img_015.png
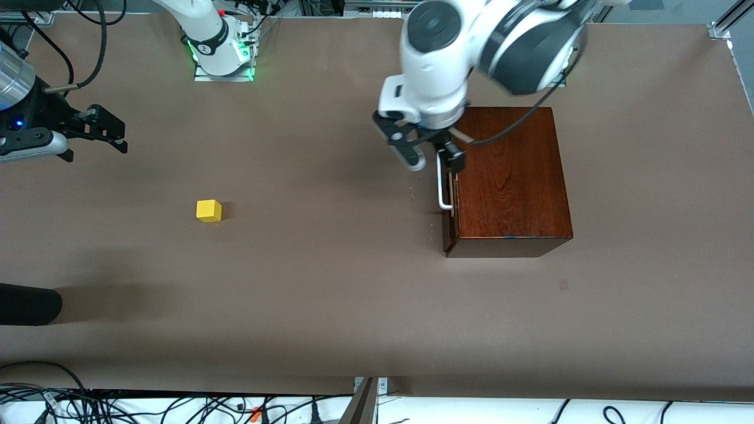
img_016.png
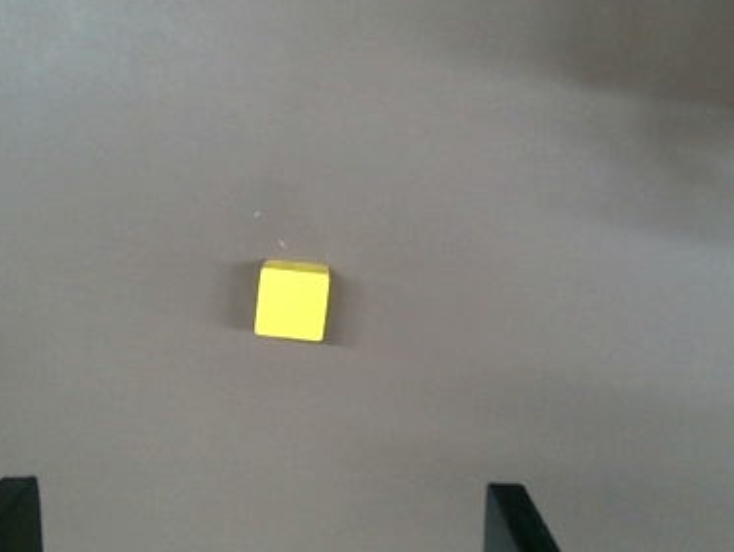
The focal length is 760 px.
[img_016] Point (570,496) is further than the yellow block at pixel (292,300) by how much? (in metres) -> Point (570,496) sits 0.092 metres further back.
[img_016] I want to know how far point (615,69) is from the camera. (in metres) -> Roughly 0.575 metres.
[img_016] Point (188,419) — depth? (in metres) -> That's 0.601 metres.
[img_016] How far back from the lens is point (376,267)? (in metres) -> The depth is 0.589 metres.
